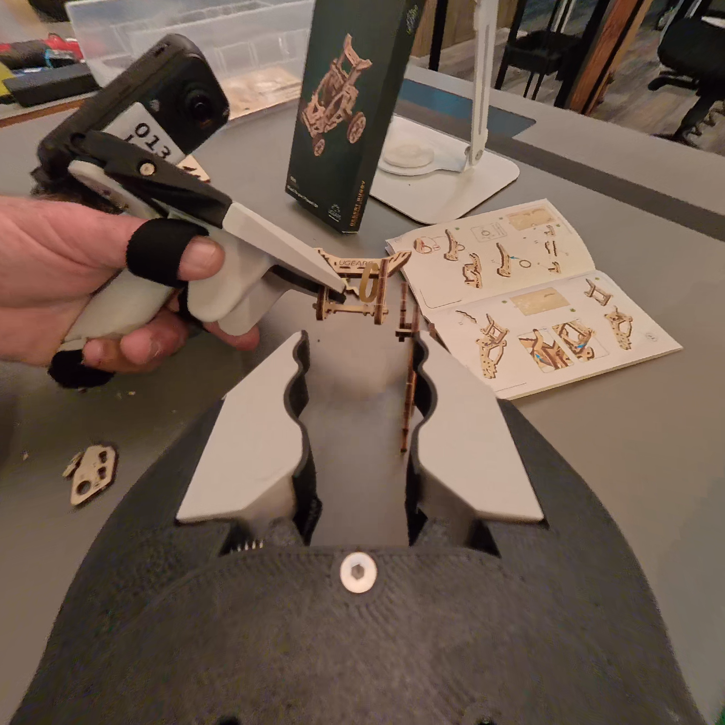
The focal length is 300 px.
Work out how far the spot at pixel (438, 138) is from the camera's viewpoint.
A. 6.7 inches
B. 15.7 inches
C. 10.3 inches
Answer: B
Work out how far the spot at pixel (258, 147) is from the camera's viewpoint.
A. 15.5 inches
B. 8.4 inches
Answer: A
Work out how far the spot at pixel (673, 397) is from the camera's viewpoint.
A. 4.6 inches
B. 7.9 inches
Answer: B
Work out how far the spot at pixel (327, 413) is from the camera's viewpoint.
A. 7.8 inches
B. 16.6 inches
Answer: A
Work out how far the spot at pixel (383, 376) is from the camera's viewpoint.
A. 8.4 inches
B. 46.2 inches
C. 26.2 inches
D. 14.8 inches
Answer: A
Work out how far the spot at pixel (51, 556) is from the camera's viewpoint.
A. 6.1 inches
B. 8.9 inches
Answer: A
